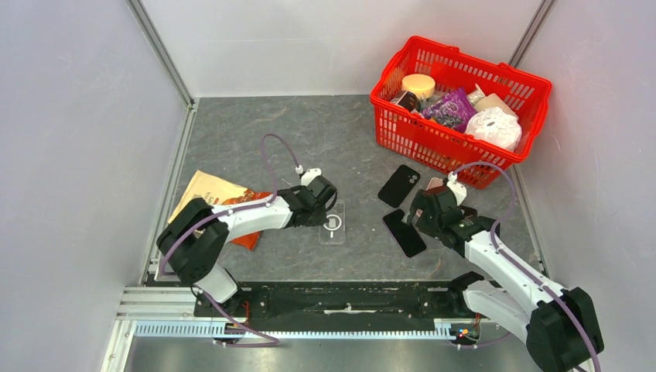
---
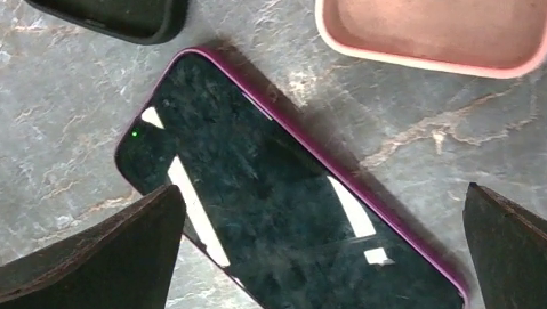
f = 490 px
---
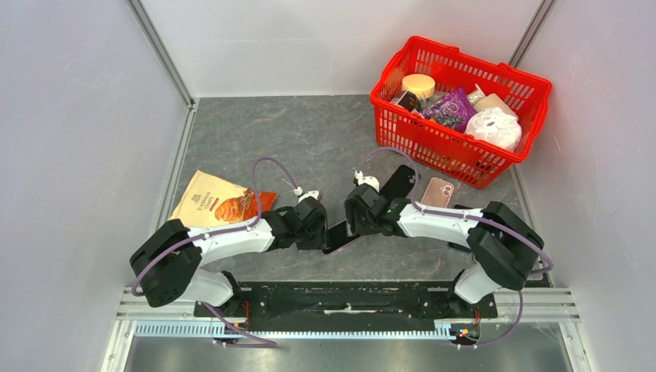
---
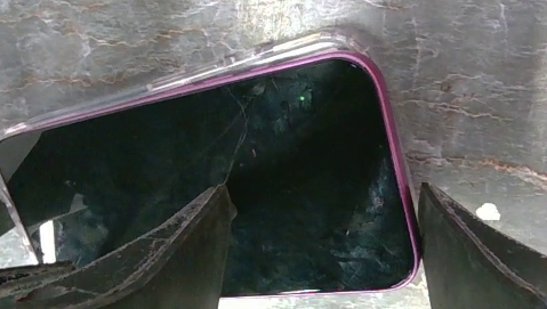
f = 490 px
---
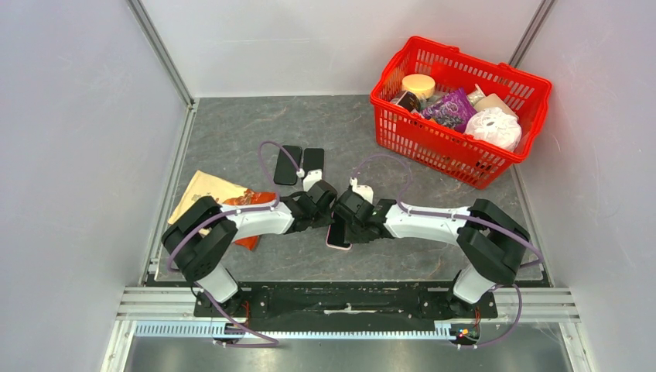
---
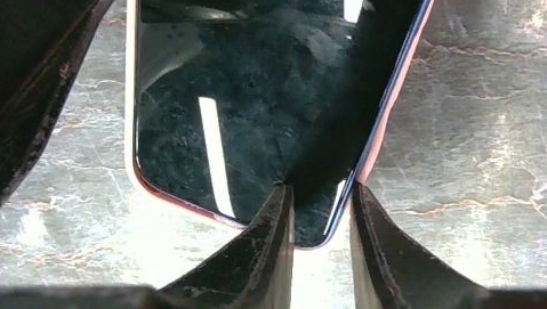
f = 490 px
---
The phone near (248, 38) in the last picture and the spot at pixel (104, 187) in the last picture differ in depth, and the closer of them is the phone near (248, 38) in the last picture.
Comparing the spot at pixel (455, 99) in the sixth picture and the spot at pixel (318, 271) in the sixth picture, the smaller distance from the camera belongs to the spot at pixel (455, 99) in the sixth picture.
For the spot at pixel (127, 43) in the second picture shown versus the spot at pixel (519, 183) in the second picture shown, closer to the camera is the spot at pixel (519, 183) in the second picture shown.
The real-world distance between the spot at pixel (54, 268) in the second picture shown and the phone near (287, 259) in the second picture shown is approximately 119mm.
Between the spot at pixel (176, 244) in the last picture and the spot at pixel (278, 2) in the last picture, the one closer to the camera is the spot at pixel (278, 2) in the last picture.
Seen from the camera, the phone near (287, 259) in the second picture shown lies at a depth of 199mm.
